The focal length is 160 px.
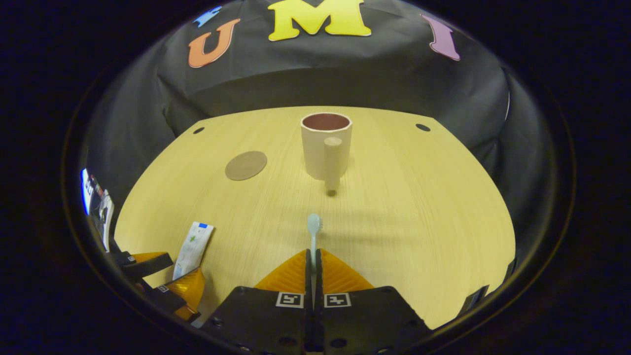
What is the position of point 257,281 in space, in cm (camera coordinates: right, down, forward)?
(-7.5, 14.0, 15.0)

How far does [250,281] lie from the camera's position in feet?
0.489

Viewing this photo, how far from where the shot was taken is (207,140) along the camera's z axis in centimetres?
40.7

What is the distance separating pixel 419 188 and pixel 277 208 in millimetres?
248

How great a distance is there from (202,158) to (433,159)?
0.586m

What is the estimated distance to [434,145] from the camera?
33.9 cm

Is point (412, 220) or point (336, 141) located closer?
point (336, 141)

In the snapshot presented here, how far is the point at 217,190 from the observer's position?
25.8 cm

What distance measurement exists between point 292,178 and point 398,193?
183 millimetres

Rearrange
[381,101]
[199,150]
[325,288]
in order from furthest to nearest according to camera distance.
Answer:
[381,101]
[199,150]
[325,288]

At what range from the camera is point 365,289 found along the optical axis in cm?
6.7

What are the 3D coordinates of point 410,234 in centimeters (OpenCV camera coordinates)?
(13.3, 8.4, 18.6)

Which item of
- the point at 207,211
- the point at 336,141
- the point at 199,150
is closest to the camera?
the point at 336,141

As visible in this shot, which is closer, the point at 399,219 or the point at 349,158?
the point at 399,219

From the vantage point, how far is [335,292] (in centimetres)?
7.3

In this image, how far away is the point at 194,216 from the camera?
216 mm

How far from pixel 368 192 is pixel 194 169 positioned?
0.398 m

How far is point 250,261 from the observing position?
0.559 ft

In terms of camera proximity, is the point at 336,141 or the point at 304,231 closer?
the point at 336,141

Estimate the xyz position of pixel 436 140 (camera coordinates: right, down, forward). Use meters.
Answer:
(0.359, -0.143, 0.358)

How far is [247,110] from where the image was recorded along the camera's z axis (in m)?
0.557

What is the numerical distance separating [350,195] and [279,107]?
0.513 metres
